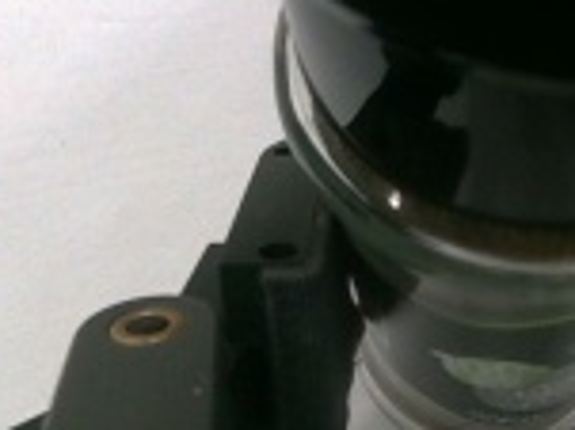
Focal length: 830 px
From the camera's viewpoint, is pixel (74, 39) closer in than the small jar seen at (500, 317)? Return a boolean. False
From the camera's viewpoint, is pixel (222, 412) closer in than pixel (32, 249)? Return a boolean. True
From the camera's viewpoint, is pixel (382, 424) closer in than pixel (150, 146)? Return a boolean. True
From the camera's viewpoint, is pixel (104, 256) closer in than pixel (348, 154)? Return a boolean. False
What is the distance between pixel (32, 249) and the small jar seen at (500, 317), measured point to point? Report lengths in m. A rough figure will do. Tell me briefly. Straight line: 0.11 m.
